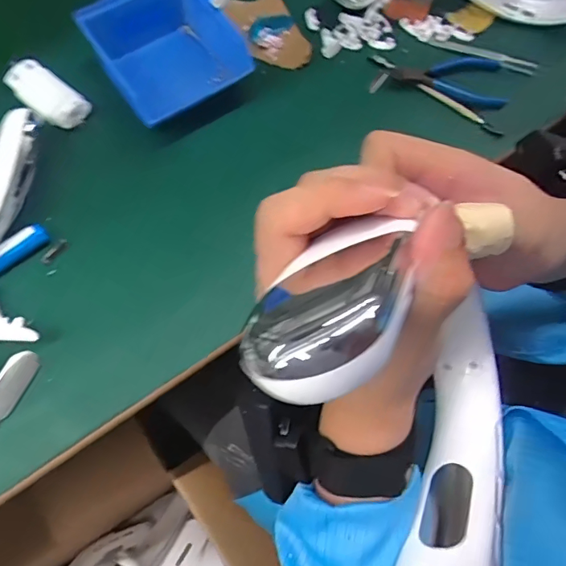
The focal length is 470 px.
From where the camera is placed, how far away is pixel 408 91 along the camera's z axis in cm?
45.6

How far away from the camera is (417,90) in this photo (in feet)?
1.49

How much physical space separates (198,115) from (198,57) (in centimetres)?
5.5

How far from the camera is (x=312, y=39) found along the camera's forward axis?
46.3cm

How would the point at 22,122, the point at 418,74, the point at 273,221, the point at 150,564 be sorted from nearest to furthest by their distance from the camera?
the point at 273,221, the point at 22,122, the point at 418,74, the point at 150,564

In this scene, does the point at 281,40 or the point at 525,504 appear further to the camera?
the point at 281,40

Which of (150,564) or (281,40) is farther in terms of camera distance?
(150,564)

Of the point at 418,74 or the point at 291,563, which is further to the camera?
the point at 418,74

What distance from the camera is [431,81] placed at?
0.45 meters

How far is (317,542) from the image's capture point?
0.834ft

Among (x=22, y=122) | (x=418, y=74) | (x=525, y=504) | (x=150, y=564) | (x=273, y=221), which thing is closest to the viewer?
(x=273, y=221)

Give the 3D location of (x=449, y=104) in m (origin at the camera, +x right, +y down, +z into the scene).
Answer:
(0.160, -0.171, 0.454)

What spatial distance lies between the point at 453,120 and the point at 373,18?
12.5 cm

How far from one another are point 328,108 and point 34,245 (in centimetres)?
30.2

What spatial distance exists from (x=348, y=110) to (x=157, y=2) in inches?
7.99

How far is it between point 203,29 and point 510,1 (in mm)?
309

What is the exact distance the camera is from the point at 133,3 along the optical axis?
1.401 ft

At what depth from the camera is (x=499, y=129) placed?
459mm

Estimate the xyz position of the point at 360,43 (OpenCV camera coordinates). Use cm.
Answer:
(7.5, -23.2, 45.8)

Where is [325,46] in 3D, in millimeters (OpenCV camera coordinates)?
(41, -230, 459)

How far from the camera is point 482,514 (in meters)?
0.26

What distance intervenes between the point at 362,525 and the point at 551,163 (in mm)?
246

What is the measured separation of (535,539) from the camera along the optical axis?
0.737 ft
